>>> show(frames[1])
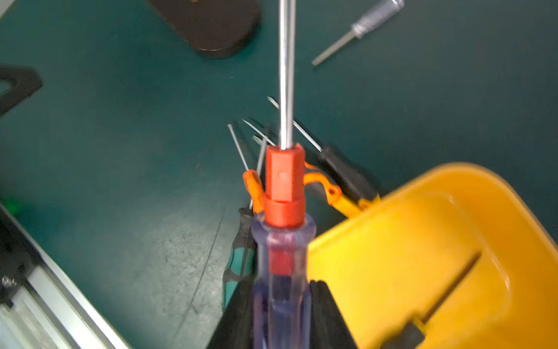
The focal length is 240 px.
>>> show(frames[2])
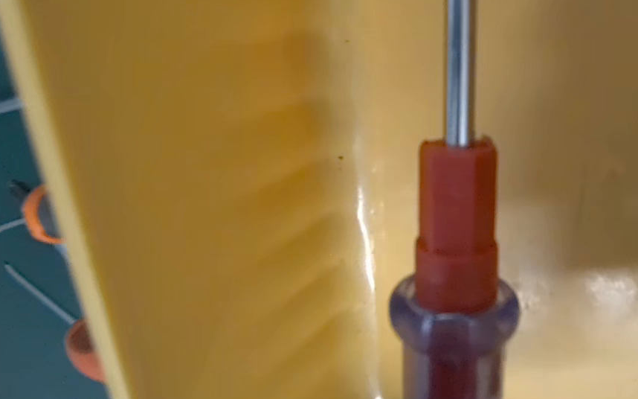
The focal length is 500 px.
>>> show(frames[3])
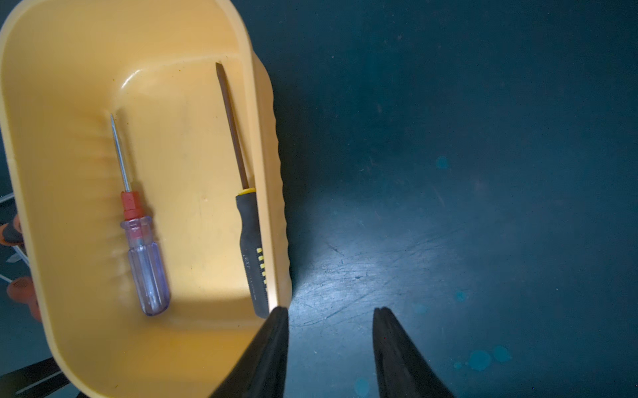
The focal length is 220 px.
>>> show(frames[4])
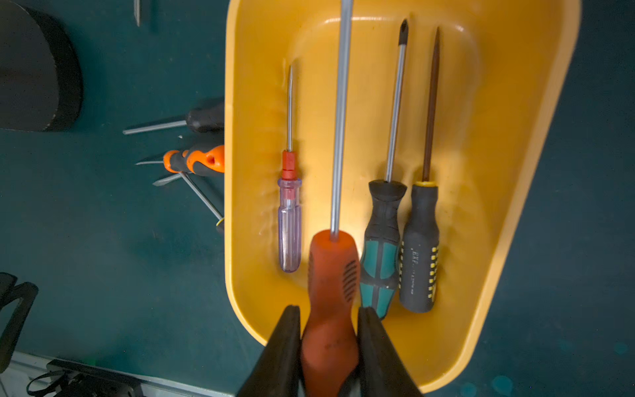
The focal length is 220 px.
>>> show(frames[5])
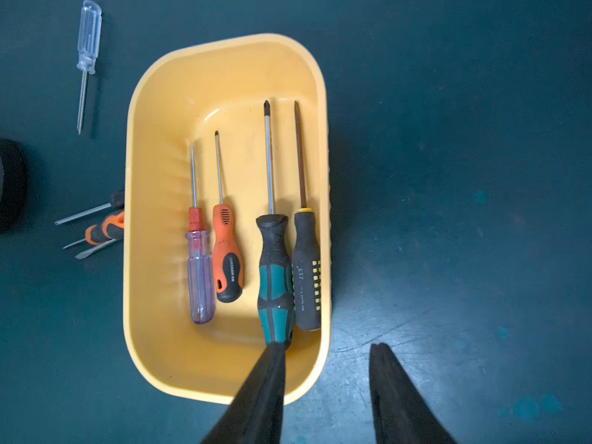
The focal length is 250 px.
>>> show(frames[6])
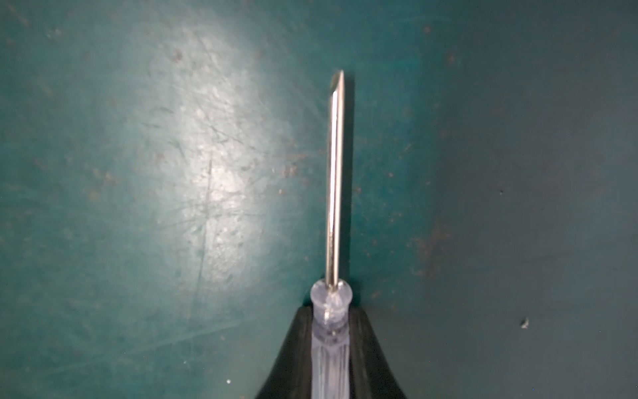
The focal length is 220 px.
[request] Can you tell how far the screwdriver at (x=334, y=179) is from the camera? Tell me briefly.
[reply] 8.7 centimeters or so.
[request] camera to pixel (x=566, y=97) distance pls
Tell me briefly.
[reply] Somewhere near 8.5 centimeters.
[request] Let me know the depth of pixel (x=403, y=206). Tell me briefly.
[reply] Depth: 9.3 centimeters.
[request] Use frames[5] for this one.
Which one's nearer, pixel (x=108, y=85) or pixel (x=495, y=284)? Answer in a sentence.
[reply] Pixel (x=495, y=284) is the nearer one.
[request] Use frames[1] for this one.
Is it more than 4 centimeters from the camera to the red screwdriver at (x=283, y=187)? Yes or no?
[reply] yes
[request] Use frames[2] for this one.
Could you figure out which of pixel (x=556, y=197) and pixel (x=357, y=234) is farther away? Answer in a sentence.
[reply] It would be pixel (x=357, y=234).
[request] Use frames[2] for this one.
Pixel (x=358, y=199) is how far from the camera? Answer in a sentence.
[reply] It's about 14.2 centimeters away.
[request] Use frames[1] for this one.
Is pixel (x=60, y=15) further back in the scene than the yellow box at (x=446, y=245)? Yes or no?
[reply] yes
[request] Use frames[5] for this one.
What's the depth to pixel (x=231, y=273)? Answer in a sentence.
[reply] It's 23.4 centimeters away.
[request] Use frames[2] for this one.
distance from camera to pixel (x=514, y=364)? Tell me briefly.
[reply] Close to 13.5 centimeters.
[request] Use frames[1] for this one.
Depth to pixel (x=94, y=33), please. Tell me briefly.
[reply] 39.2 centimeters.
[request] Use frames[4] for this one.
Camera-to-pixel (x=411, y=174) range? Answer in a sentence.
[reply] Pixel (x=411, y=174) sits about 18.1 centimeters away.
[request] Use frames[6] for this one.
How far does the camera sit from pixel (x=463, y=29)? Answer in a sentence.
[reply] I'd say 7.9 centimeters.
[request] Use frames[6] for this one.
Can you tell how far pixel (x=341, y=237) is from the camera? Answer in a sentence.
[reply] That's 9.4 centimeters.
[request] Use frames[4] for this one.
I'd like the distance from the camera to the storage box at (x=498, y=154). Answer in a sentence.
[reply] It's about 12.6 centimeters away.
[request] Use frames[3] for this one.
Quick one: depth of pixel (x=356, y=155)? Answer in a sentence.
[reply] Its depth is about 18.9 centimeters.
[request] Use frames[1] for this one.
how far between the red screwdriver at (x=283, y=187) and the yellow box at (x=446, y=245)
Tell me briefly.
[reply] Looks like 28.8 centimeters.
